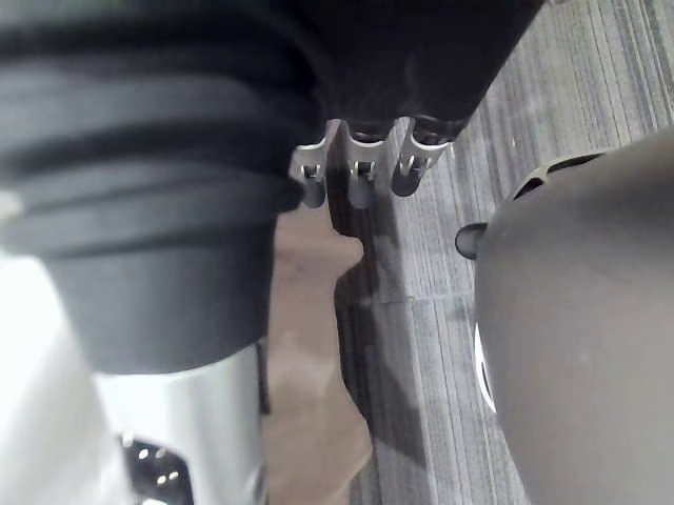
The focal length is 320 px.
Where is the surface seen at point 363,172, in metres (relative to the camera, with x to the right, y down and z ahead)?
(0.018, -0.046, 0.157)

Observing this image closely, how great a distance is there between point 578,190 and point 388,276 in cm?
47.3

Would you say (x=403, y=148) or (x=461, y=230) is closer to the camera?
(x=403, y=148)

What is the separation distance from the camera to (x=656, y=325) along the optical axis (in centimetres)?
9.0

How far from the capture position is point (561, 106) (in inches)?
19.76

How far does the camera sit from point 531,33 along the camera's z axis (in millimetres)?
520

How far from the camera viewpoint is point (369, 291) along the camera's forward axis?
0.609m

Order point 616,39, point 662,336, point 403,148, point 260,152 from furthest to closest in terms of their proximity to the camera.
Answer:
point 616,39, point 403,148, point 662,336, point 260,152

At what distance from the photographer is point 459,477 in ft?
1.777

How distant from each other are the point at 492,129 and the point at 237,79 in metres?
0.606

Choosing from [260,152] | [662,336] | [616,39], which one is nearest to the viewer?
[260,152]

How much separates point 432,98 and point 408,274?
1.697ft

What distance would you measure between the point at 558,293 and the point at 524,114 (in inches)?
20.80

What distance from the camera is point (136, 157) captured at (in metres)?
0.043

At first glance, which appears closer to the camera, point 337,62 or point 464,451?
point 337,62

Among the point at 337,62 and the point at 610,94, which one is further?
the point at 610,94

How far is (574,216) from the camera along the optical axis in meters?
0.122

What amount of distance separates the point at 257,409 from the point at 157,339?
0.025 metres

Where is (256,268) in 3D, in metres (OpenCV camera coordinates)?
(-0.013, 0.001, 0.057)

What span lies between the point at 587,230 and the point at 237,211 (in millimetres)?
126

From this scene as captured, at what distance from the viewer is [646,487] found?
64 millimetres

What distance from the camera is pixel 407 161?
0.486 ft

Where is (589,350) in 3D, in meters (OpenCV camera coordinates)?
(0.092, 0.030, 0.112)
